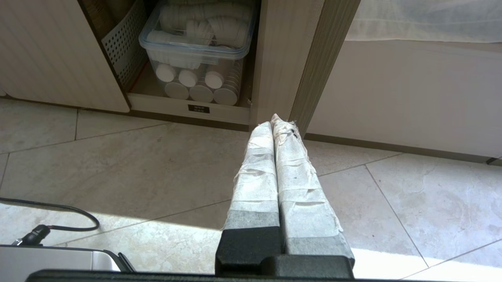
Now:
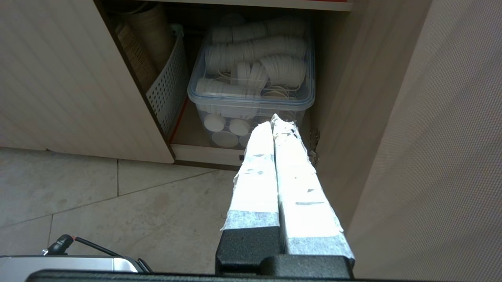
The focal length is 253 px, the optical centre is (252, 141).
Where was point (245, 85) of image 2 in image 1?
[192, 37]
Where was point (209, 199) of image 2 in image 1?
[160, 146]
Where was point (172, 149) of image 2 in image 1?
[128, 98]
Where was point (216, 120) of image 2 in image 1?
[166, 70]
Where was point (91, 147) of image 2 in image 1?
[50, 92]
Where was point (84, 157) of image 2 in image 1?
[45, 106]
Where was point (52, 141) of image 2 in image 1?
[11, 85]
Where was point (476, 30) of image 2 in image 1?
out of view
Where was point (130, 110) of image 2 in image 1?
[84, 49]
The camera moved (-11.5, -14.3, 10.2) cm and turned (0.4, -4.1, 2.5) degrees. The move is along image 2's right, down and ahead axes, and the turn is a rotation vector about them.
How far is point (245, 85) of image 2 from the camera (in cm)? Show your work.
Match in image 1: (192, 37)
Lens distortion: small
Corrected for the turn = (192, 37) rotated by (-0.4, 4.1, -2.5) degrees = (207, 43)
Parallax in y = 43 - 85 = -42 px
Pixels from centre = 43 - 141 = -98 px
Depth = (focal length * move down - pixels from centre * move ahead) / parallax = (253 * (-14.3) - (-98) * 10.2) / (-42) = (-3617.9 - (-999.6)) / (-42) = -2618.3 / (-42) = 62.3 cm
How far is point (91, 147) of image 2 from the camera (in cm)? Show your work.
Match in image 1: (50, 92)
Lens distortion: small
Corrected for the turn = (50, 92) rotated by (-0.4, 4.1, -2.5) degrees = (77, 104)
Parallax in y = 104 - 147 = -43 px
Pixels from centre = 104 - 141 = -37 px
Depth = (focal length * move down - pixels from centre * move ahead) / parallax = (253 * (-14.3) - (-37) * 10.2) / (-43) = (-3617.9 - (-377.4)) / (-43) = -3240.5 / (-43) = 75.4 cm
